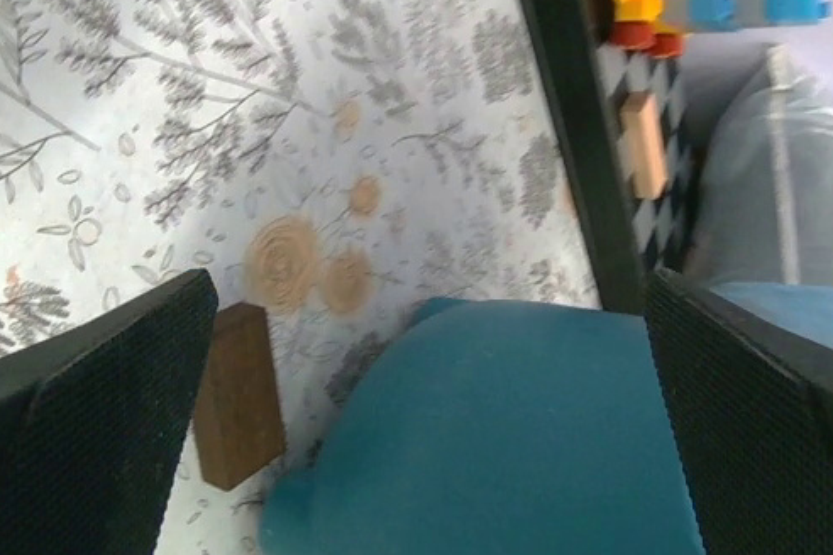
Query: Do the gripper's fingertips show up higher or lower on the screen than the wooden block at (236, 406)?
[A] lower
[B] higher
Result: [B]
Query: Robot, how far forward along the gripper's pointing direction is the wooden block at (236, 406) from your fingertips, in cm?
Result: 2.2 cm.
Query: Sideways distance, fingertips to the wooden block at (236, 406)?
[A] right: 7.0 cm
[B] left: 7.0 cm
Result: [B]
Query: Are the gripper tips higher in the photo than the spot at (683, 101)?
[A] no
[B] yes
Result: [A]
